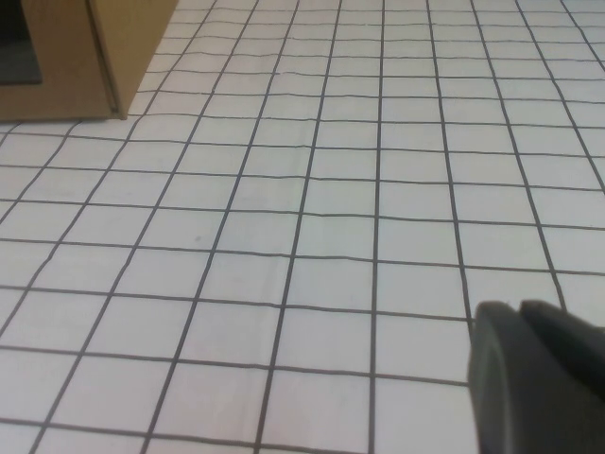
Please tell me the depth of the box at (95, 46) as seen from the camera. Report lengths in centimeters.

Around 40.8 cm.

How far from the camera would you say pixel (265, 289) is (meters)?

0.309 m, roughly.

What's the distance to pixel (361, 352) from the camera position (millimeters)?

The camera is 275 mm from pixel (361, 352).

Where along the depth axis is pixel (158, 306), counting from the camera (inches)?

About 11.9 in.

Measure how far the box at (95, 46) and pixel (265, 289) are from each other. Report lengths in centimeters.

Looks like 22.8 cm.

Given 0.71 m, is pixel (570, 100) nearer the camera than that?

yes

